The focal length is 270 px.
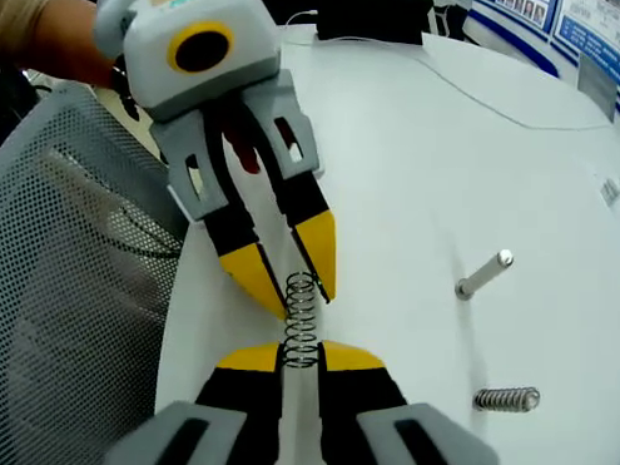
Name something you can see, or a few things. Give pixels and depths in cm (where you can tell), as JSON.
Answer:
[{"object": "coil", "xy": [299, 326]}, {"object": "pin", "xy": [484, 275], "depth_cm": 14.3}, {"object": "mesh chair", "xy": [85, 286]}]

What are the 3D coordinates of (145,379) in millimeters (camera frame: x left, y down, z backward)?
(146, 135, -178)

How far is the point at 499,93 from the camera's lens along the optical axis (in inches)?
13.16

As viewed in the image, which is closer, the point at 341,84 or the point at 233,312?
the point at 233,312

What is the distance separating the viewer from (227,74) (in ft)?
0.349

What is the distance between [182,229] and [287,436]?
0.193 m

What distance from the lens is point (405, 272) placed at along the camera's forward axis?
0.611 feet

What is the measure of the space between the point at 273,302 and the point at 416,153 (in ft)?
0.687

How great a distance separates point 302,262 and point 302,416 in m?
0.110

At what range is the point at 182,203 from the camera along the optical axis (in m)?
0.124

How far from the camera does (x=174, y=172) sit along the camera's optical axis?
0.403 ft

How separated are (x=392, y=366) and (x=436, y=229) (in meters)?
0.115

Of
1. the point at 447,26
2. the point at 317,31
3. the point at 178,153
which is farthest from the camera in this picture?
the point at 447,26

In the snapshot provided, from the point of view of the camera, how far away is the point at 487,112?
29.8 cm

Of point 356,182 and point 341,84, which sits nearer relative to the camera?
point 356,182

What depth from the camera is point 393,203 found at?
218 mm

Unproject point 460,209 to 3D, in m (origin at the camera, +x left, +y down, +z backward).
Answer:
(-0.137, -0.019, -0.213)

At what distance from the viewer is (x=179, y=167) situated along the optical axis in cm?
12.3
